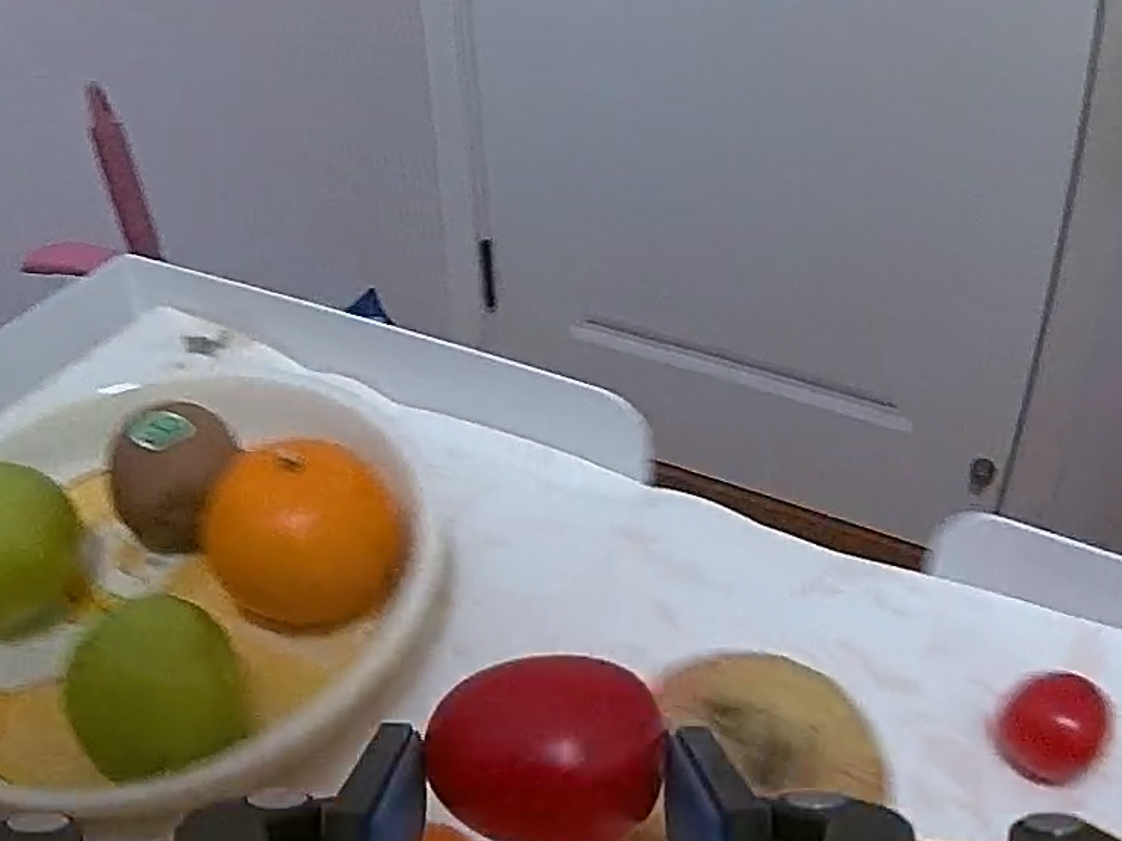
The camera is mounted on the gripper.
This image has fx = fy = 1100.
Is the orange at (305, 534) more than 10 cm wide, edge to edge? no
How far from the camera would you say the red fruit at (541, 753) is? Close to 13.4 cm.
